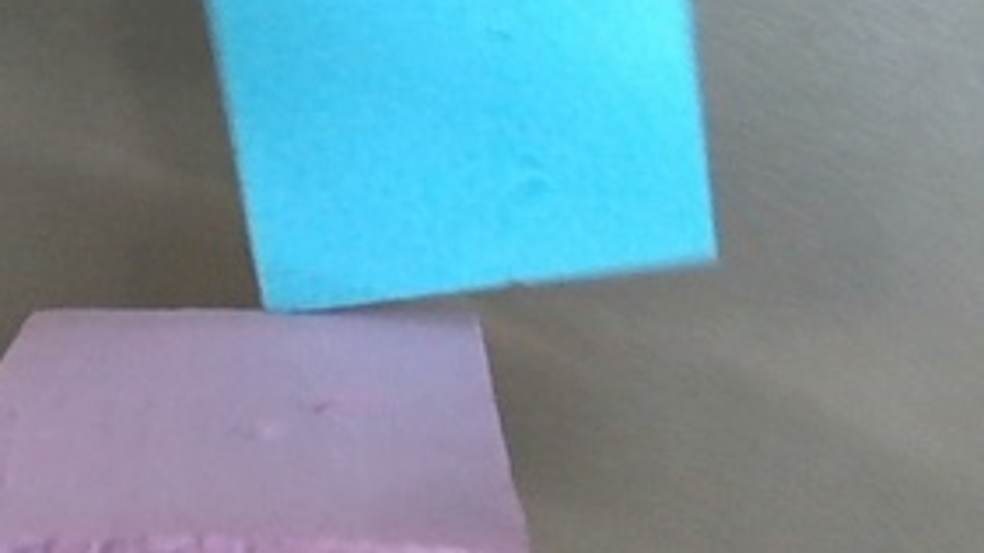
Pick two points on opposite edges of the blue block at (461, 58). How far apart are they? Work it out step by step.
Physical size ~ 5.8 cm
Edge pixels: (224, 98), (690, 21)
Apparent size = sqrt((690 - 224)**2 + (98 - 21)**2) = 472 px
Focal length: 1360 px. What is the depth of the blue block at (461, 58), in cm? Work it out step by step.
Distance = focal length * physical size / apparent size = 1360 * 5.8 / 472 = 16.7 cm
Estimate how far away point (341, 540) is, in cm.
11.8
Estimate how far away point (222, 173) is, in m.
0.238
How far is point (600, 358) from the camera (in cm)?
23.5
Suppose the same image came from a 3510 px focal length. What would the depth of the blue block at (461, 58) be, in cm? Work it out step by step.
Distance = focal length * physical size / apparent size = 3510 * 5.8 / 472 = 43.1 cm
